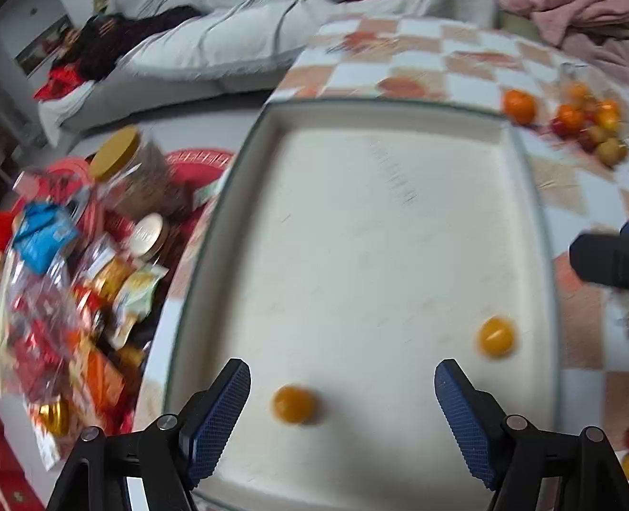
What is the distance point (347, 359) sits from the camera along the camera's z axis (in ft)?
0.515

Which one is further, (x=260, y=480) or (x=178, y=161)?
(x=178, y=161)

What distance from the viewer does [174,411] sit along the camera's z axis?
0.429 ft

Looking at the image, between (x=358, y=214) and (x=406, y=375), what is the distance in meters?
0.110

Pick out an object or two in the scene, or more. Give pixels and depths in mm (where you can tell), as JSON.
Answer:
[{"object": "pink blanket", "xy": [615, 26]}, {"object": "sofa", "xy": [254, 31]}, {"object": "white tray", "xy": [387, 226], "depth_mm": 191}]

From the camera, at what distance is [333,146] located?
0.236 m

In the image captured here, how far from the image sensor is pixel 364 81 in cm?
28.7

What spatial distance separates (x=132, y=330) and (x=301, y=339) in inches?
10.95

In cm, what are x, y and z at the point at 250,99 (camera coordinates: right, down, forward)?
(-32.1, -75.8, 126.5)

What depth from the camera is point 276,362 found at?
16.4 cm

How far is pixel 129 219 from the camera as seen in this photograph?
1.422ft

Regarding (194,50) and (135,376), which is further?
(194,50)

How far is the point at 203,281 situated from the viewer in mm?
166

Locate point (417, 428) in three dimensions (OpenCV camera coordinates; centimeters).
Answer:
(5.5, 9.3, 13.2)

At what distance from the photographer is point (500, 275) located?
0.161 m

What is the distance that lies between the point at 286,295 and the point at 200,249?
6.1 cm

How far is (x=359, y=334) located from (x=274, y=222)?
10.0 centimetres

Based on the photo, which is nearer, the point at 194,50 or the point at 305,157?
the point at 305,157
